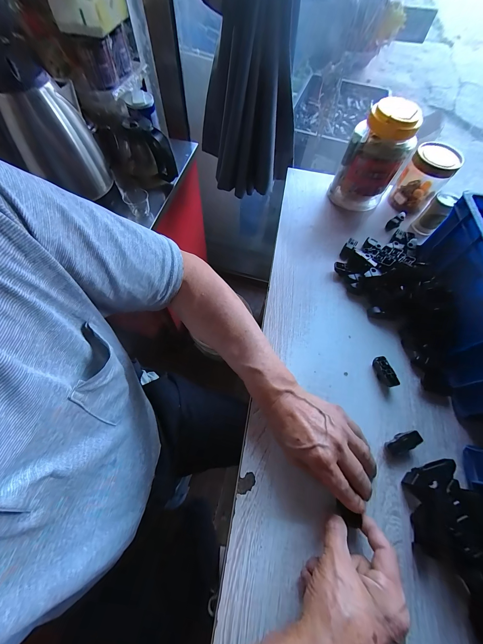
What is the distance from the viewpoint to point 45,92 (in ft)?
1.287

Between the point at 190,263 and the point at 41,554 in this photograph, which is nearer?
the point at 41,554

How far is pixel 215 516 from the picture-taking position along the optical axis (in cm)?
87.6

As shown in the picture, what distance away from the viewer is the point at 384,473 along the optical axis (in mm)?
316

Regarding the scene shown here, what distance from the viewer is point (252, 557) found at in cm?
27.2

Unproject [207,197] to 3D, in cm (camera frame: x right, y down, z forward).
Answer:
(-13.5, -48.7, 93.7)

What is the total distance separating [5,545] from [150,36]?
2.955ft

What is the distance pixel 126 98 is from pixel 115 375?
62.8cm

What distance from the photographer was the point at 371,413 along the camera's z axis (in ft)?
1.150

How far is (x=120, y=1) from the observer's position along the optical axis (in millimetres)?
477

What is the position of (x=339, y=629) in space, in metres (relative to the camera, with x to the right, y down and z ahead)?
(0.079, 0.249, 0.194)

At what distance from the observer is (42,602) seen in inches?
7.76

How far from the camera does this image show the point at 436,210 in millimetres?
477

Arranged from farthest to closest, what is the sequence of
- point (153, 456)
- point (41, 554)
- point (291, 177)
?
point (291, 177)
point (153, 456)
point (41, 554)

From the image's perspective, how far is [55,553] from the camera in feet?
0.719

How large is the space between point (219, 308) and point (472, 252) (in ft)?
1.291

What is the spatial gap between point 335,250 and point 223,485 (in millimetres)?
968

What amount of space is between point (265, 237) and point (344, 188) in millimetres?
789

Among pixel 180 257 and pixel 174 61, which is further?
pixel 174 61

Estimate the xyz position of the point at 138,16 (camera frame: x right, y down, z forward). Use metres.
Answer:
(-0.228, -0.677, 0.532)

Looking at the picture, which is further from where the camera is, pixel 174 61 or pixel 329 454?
pixel 174 61

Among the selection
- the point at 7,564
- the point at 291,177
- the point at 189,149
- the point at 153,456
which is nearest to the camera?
the point at 7,564

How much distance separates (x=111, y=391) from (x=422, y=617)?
1.377 feet
